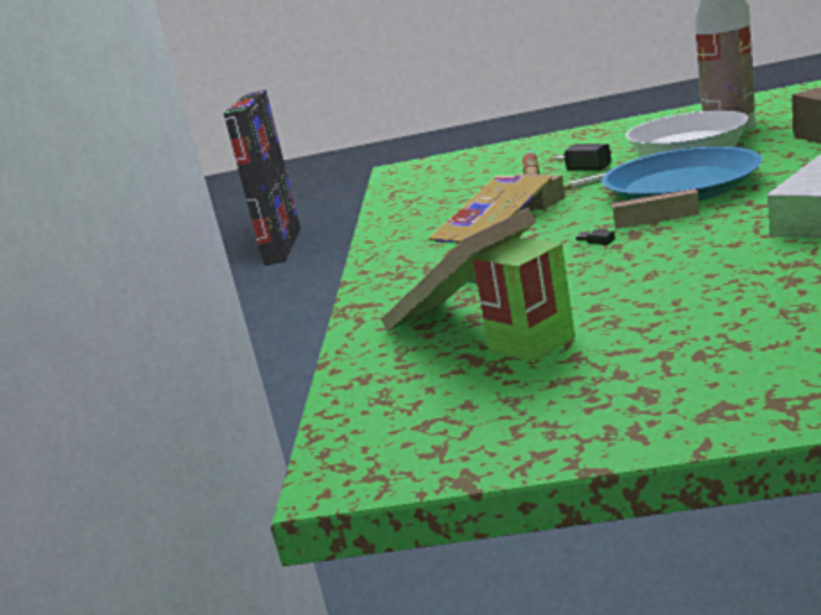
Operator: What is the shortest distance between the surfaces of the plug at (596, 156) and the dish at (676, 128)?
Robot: 2.0 cm.
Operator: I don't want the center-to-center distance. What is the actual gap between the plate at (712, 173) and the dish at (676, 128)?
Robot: 0.8 cm.
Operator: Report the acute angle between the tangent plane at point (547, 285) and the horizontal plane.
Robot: 90 degrees.
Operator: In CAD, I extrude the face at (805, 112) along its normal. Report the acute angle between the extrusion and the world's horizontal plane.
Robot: 0 degrees.
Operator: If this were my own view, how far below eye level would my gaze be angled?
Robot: 21 degrees.
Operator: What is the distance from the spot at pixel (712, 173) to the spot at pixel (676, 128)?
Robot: 18.0 cm.
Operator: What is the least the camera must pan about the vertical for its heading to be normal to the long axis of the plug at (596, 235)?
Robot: 39 degrees.
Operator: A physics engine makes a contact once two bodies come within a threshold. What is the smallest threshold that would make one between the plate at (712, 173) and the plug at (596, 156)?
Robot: 5.8 cm.
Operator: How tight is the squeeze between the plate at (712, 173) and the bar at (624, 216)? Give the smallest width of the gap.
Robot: 0.7 cm.
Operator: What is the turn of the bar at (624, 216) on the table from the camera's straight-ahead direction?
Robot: 83 degrees.
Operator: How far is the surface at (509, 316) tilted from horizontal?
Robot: 90 degrees.
